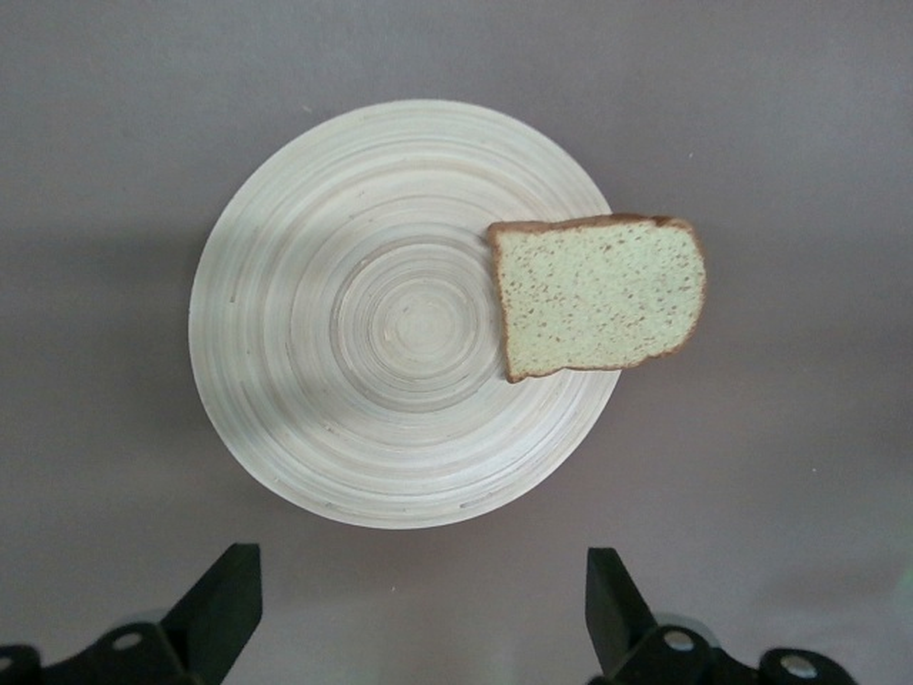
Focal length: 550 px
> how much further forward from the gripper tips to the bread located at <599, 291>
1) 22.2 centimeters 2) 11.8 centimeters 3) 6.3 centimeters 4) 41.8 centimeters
1
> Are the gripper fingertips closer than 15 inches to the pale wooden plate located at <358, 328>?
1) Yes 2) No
1
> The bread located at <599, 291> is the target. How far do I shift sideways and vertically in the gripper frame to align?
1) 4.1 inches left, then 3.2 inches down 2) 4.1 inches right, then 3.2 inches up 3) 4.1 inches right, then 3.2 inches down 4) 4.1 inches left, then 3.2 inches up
2
